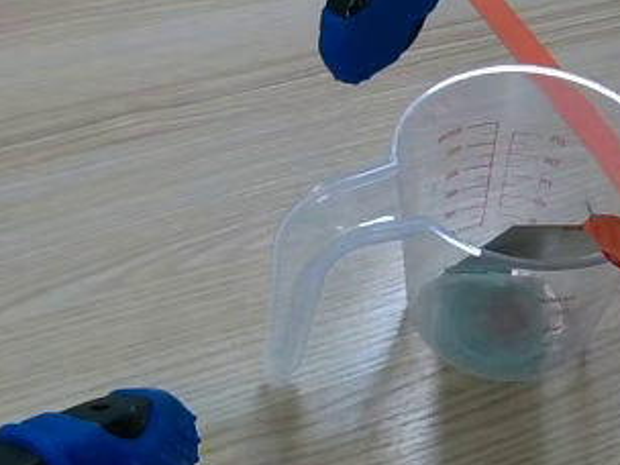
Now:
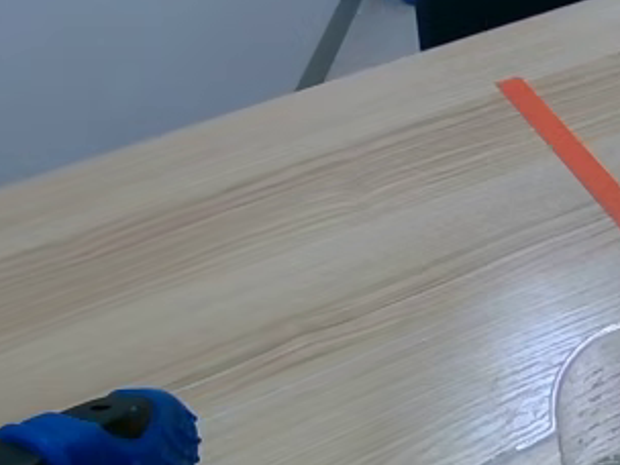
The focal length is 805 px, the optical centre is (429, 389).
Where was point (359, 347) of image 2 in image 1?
[196, 131]
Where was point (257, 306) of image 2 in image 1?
[81, 80]
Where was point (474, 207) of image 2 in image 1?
hidden
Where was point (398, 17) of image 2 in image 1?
out of view
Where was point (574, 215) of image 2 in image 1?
[457, 28]
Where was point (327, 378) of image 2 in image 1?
[153, 158]
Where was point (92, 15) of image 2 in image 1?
out of view
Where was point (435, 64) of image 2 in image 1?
out of view
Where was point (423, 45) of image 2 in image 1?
out of view
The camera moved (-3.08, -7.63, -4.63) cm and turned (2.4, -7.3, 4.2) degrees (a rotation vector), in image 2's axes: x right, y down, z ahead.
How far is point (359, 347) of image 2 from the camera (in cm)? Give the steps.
Same point in image 1: (196, 131)
Lens distortion: small
Without the rotation = (196, 131) rotated by (-2.4, 7.3, -4.2) degrees = (290, 188)
Parallax in y = 188 - 347 = -159 px
Pixels from centre = 188 - 389 = -201 px
Depth = (focal length · move down - pixels from centre · move ahead) / parallax = (805 · (-7.63) - (-201) · (-4.63)) / (-159) = (-6142.15 - 930.63) / (-159) = -7072.78 / (-159) = 44.5 cm
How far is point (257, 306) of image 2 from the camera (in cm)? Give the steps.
Same point in image 1: (81, 80)
Lens distortion: small
Without the rotation = (81, 80) rotated by (-2.4, 7.3, -4.2) degrees = (182, 152)
Parallax in y = 152 - 306 = -154 px
Pixels from centre = 152 - 389 = -237 px
Depth = (focal length · move down - pixels from centre · move ahead) / parallax = (805 · (-7.63) - (-237) · (-4.63)) / (-154) = (-6142.15 - 1097.31) / (-154) = -7239.46 / (-154) = 47.0 cm
